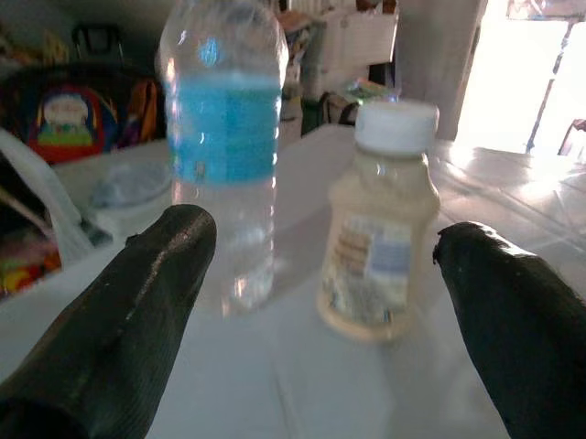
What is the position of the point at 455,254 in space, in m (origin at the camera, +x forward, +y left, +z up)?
(0.093, -0.041, -0.010)

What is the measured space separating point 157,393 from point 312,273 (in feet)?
0.68

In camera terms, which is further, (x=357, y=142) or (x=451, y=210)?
(x=451, y=210)

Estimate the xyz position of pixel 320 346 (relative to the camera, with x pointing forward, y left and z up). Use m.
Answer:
(0.214, -0.017, -0.077)

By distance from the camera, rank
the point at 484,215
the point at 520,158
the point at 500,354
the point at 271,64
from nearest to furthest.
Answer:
the point at 500,354
the point at 271,64
the point at 484,215
the point at 520,158

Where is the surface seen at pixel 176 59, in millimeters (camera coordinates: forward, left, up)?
(174, 54, 72)

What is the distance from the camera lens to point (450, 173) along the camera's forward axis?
0.50m

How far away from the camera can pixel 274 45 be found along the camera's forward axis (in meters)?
0.18

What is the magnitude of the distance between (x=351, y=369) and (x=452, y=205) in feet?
0.88

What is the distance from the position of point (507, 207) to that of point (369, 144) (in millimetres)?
307

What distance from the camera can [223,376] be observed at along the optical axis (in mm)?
194

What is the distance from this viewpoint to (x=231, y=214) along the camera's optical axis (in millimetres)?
201

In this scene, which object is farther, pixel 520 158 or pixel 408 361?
pixel 520 158

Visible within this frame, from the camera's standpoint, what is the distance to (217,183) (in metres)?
0.19

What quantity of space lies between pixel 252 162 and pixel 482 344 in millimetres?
135

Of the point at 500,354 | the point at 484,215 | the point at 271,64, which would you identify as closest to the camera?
the point at 500,354

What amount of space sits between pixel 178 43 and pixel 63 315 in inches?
5.79

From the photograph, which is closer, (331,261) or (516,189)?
(331,261)

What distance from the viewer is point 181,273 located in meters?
0.08

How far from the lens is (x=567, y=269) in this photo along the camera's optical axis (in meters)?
0.30

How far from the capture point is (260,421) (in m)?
0.17

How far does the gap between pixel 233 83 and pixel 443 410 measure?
187 mm

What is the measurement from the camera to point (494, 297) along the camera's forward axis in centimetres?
7.5
